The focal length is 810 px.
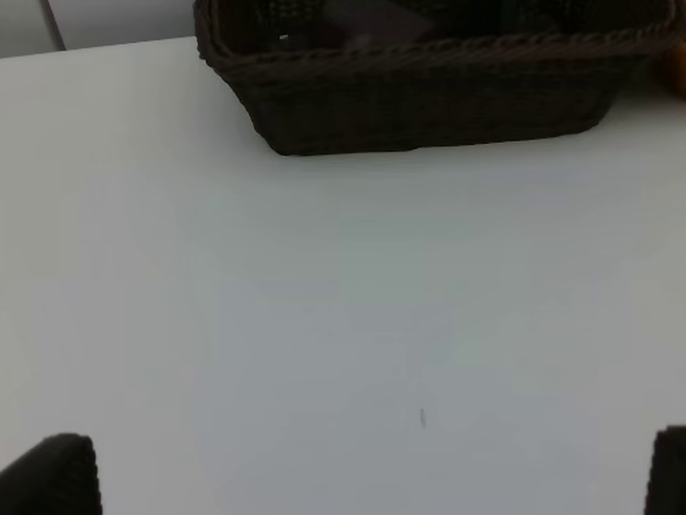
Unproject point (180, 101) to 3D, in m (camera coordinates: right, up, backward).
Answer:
(-0.120, 0.115, -0.607)

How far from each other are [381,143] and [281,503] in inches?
10.09

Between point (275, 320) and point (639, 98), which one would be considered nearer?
point (275, 320)

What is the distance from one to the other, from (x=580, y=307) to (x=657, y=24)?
17.6 centimetres

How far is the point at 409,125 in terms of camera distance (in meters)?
0.536

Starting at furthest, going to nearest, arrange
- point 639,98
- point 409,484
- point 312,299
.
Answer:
point 639,98, point 312,299, point 409,484

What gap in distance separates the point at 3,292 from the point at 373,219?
0.226 m

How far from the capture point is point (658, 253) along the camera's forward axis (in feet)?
1.638

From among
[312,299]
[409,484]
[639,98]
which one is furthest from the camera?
[639,98]

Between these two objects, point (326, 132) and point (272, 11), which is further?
point (272, 11)

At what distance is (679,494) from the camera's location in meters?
0.103

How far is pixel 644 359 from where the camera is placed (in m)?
0.449

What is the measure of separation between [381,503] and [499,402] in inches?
3.35

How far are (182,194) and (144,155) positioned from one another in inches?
2.00

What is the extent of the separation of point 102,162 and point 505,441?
1.078 ft

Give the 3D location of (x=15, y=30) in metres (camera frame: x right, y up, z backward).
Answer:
(-0.283, 0.196, -0.715)

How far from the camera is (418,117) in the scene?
529mm

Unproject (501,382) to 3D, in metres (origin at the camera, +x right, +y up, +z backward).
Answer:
(0.085, -0.067, -0.439)

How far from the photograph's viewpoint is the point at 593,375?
1.450ft

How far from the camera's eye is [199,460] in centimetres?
41.2

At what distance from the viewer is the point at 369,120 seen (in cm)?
52.8

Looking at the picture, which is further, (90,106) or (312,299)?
(90,106)

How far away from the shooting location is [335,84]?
19.36 inches
